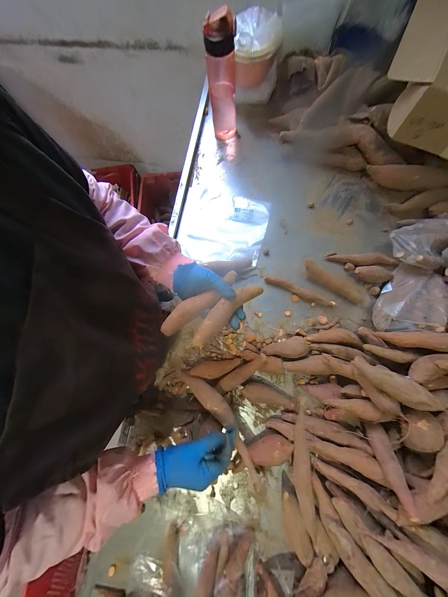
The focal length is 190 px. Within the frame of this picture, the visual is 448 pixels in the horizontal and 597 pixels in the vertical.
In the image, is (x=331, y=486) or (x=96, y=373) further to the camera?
(x=331, y=486)

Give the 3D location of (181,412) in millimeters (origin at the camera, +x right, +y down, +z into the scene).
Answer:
(-96, 257, 440)

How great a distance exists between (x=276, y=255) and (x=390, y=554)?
1.878ft

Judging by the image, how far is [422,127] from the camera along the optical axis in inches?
17.25

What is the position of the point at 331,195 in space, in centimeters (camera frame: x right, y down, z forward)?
(33.2, -31.8, 60.0)

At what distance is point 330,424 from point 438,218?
0.574m

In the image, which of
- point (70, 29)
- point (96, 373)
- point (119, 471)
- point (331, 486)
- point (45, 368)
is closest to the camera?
point (45, 368)

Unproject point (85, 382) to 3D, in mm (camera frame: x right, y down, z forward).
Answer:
(-133, 81, 187)

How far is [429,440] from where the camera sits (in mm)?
319

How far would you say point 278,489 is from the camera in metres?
0.408

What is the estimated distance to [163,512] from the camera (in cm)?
40.5

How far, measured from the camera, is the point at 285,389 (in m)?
0.448

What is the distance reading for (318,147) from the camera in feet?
2.115

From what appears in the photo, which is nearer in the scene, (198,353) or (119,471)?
(119,471)

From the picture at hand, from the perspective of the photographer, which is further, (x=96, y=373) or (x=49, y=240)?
(x=96, y=373)

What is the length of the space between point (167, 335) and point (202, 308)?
7.2cm

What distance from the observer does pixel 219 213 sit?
55.7 cm

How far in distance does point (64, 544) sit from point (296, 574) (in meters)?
0.432

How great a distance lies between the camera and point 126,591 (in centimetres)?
38.9

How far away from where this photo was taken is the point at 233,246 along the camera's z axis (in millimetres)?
521

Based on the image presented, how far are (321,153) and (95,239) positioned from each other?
2.467 ft

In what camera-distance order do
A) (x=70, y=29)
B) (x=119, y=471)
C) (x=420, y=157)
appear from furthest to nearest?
1. (x=70, y=29)
2. (x=420, y=157)
3. (x=119, y=471)

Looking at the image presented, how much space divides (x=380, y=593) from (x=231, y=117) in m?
1.252
